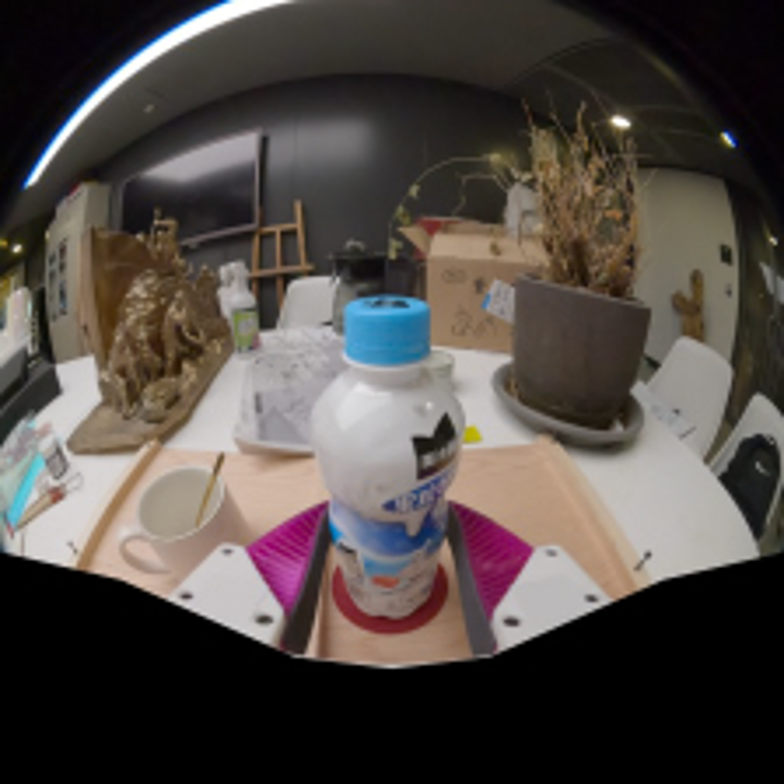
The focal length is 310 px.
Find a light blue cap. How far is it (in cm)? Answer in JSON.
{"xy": [386, 330], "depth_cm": 9.5}
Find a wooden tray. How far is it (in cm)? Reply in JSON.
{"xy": [533, 491], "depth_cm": 29.1}
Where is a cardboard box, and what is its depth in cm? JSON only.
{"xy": [463, 260], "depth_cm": 62.0}
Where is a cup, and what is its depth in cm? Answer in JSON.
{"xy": [166, 509], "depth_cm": 19.0}
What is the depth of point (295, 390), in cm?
49.4
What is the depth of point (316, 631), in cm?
15.0
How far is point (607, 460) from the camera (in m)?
0.326
